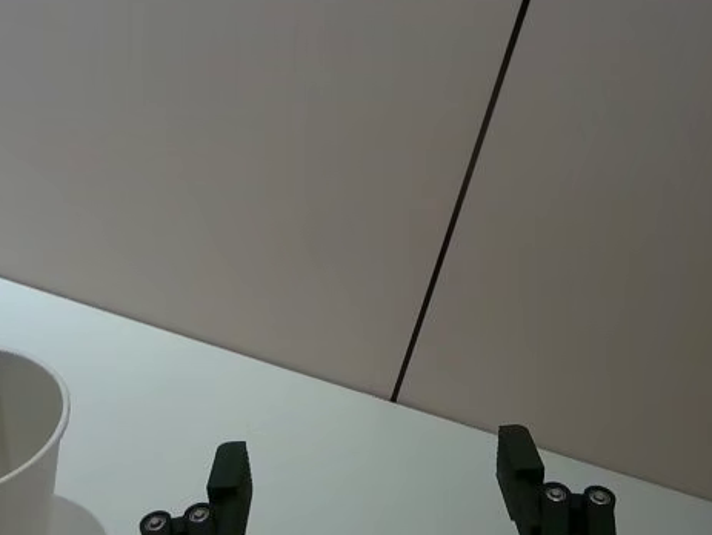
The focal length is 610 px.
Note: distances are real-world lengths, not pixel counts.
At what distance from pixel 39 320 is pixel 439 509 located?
0.336 meters

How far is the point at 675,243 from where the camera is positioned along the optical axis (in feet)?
1.279

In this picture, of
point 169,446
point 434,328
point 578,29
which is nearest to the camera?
point 578,29

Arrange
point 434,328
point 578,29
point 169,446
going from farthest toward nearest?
point 434,328, point 169,446, point 578,29

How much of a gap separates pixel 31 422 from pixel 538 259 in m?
0.317

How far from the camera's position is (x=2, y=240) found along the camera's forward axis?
0.496 meters

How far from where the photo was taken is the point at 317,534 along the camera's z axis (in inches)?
14.50

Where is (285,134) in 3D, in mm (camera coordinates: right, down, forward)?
(-48, -90, 412)

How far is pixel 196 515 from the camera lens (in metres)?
0.147

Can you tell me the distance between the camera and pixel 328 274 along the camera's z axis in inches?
17.80

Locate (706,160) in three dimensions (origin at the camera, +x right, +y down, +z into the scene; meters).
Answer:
(0.213, -0.065, 0.364)

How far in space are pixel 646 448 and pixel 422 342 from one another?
193mm

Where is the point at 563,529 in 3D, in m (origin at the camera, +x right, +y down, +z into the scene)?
(0.049, 0.062, 0.141)

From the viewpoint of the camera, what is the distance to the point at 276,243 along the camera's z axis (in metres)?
0.449

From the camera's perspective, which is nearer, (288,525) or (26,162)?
(288,525)

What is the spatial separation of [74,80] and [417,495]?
374 millimetres

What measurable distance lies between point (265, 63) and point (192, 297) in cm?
19.4

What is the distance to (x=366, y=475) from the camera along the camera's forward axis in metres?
0.417

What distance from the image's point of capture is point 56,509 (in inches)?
13.33

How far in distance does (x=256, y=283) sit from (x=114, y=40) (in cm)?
19.5

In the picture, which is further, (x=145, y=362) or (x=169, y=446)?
(x=145, y=362)

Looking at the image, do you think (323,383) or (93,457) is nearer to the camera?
(93,457)

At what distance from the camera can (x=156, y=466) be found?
1.250 ft
